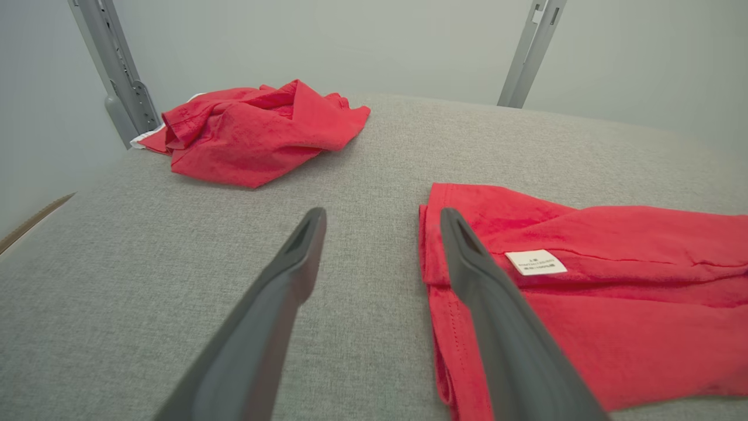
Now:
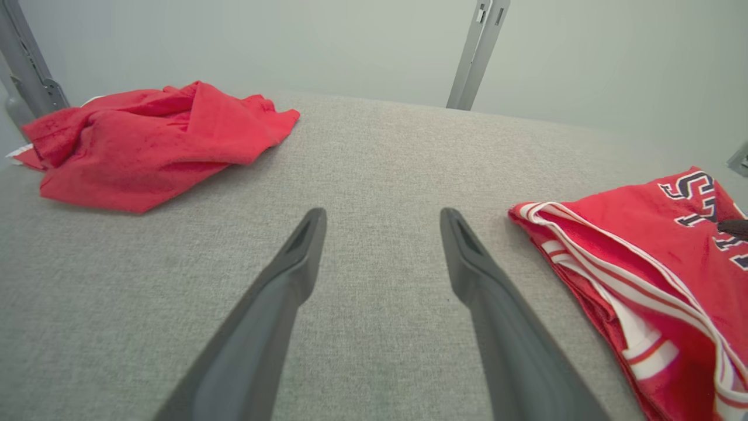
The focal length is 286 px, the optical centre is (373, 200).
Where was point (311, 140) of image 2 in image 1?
[382, 133]
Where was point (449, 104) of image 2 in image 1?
[500, 102]
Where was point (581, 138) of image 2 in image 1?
[643, 136]
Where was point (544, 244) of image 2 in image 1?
moved
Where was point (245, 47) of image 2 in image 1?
[307, 51]
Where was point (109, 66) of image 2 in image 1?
[187, 70]
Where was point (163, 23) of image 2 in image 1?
[236, 30]
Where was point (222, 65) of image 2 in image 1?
[285, 68]
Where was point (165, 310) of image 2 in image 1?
hidden
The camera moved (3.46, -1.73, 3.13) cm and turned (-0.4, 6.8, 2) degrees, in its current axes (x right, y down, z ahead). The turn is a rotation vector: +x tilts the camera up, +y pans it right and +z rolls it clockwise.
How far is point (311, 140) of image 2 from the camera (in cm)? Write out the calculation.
In image 1: (382, 133)
Lens distortion: small
With the camera's turn undone = (382, 133) rotated by (0.4, -6.8, -2) degrees = (346, 131)
Disparity in x = 346 - 311 = 35 px
Pixels from centre = 346 - 373 = -27 px
Depth = (focal length * move right - pixels from centre * move ahead) / disparity = (286 * 3.46 - (-27) * 3.13) / 35 = (989.56 - (-84.51)) / 35 = 1074.07 / 35 = 30.7 cm
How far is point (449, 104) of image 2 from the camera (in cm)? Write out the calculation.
In image 1: (500, 102)
Lens distortion: small
With the camera's turn undone = (500, 102) rotated by (0.4, -6.8, -2) degrees = (458, 100)
Disparity in x = 458 - 449 = 9 px, too small to triangulate
Estimated depth ≈ 77.5 cm
